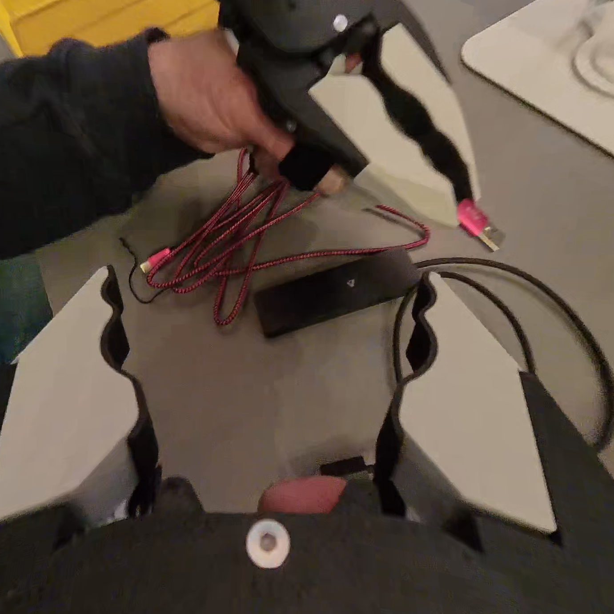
Q: Give me the direct distance from pixel [528, 387] to pixel [109, 112].
a) 14.6 cm
b) 8.8 cm
c) 24.0 cm
A: c) 24.0 cm
Q: How much distance separates the camera from pixel [109, 112]?
a) 10.2 cm
b) 5.3 cm
c) 19.7 cm
A: c) 19.7 cm
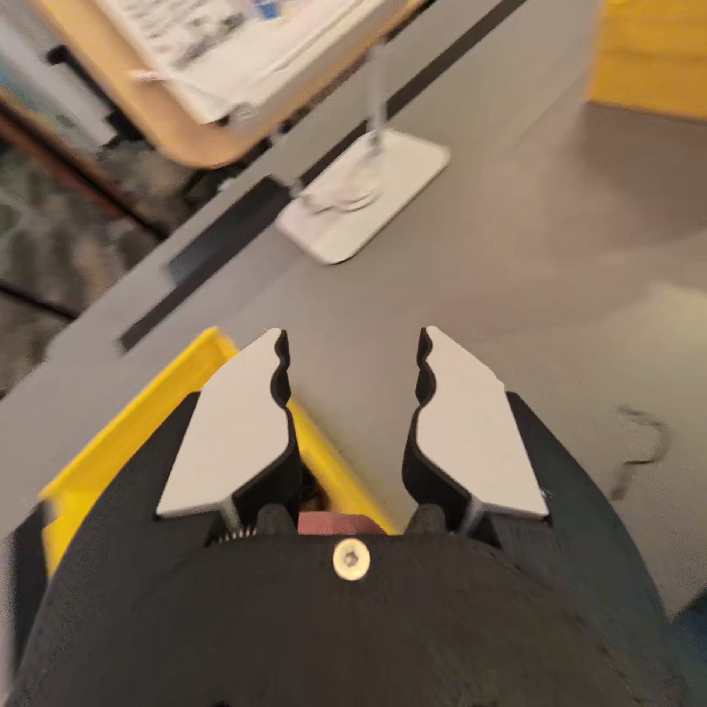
Q: Give me the direct distance from pixel [70, 88] to pixel [61, 73].
a) 10.4 cm
b) 20.8 cm
A: a) 10.4 cm
Q: How much distance separates the camera from pixel [428, 182]?
a) 39.5 cm
b) 58.0 cm
A: a) 39.5 cm
